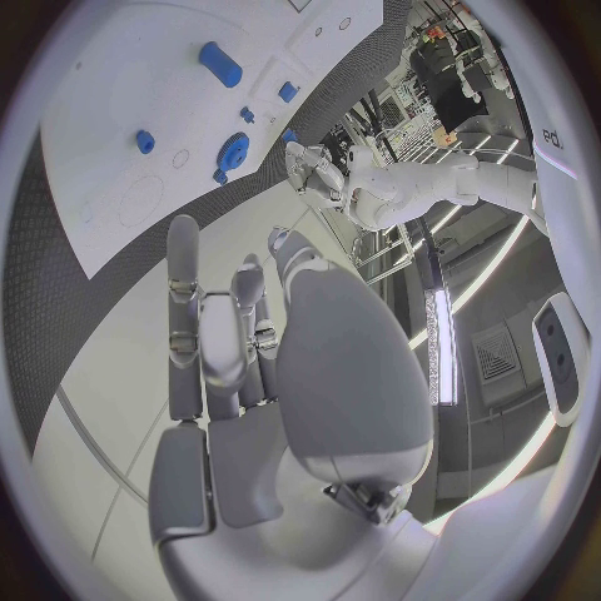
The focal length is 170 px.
Need depth of the spot at pixel (238, 190) from the camera. Use centimetres. A rough figure will do.
41
Give me the range from the camera to the spot at pixel (179, 134). Use centimetres. A rough figure will do.
12
Depth estimate for the spot at pixel (182, 174), please. Use centimetres. A rough figure will do.
18
Quick one: depth of the spot at pixel (437, 380) (centimetres)? A rough figure will do.
48
